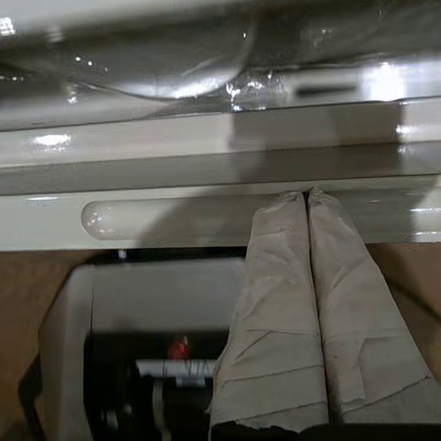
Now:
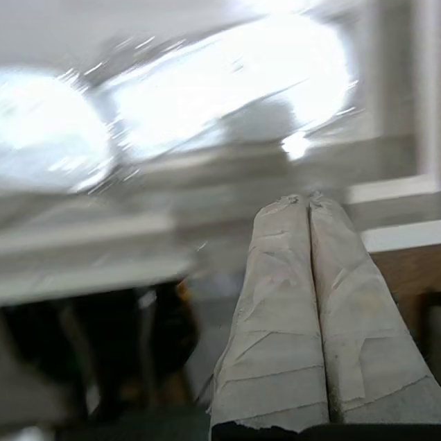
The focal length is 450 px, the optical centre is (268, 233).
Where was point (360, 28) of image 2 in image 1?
out of view
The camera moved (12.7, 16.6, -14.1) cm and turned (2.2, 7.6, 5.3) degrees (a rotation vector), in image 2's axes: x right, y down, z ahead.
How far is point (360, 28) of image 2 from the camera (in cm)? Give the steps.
Same point in image 1: out of view, so can't triangulate
Depth ≈ 41.3 cm
